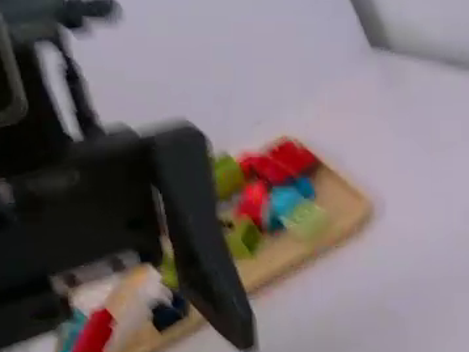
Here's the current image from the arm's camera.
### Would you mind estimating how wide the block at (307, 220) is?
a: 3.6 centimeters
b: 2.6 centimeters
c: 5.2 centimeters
a

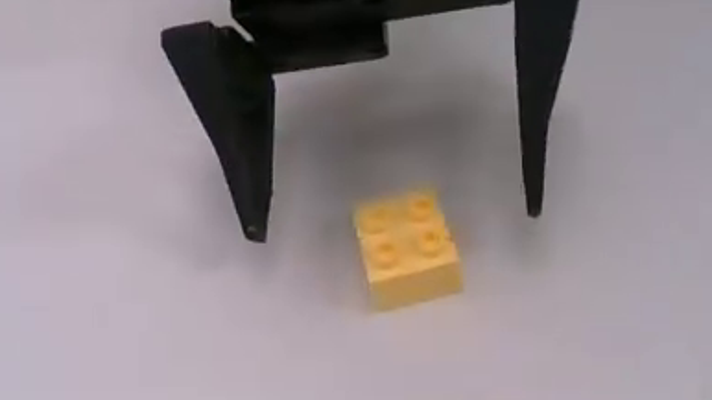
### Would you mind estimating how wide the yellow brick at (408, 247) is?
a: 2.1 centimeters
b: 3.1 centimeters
b

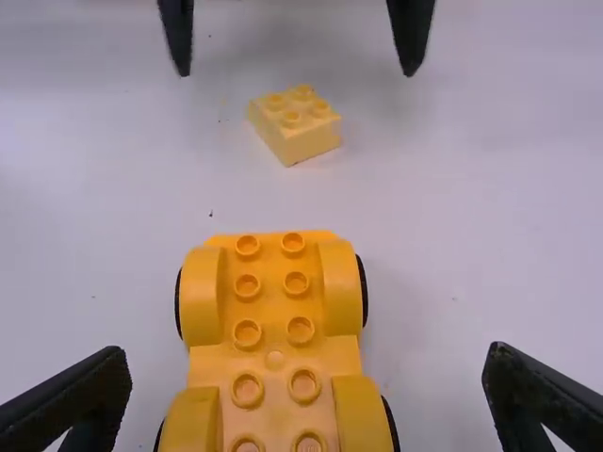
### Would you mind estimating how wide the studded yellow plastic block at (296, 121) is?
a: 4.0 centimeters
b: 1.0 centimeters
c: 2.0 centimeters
a

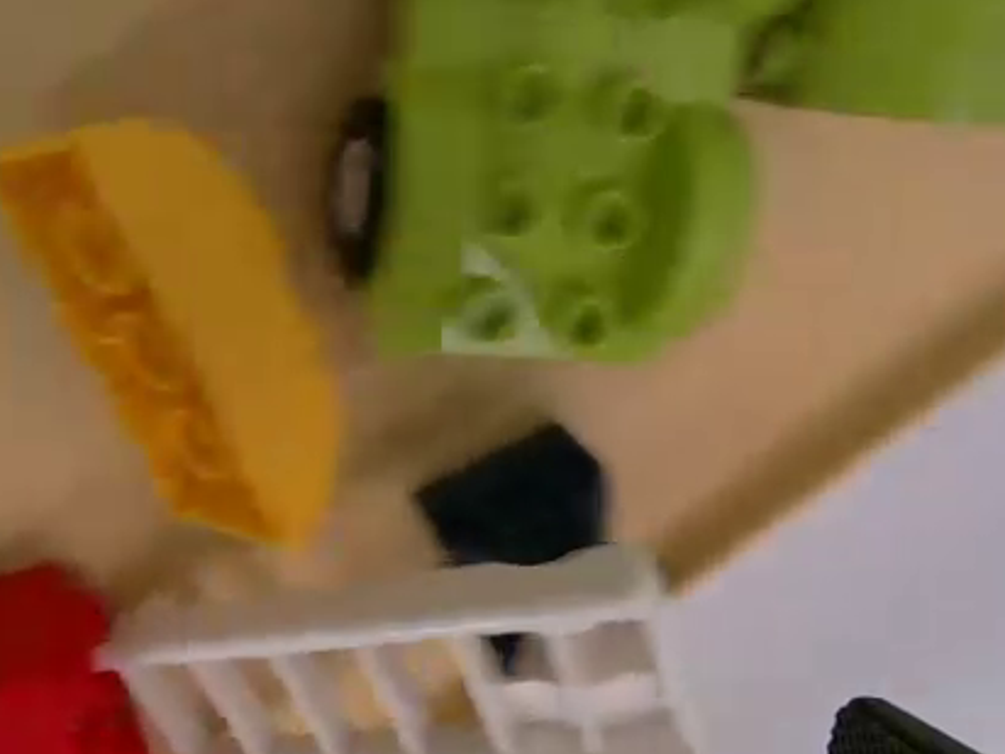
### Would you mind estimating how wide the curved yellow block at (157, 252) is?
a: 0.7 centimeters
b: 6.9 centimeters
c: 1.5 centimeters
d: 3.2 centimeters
d

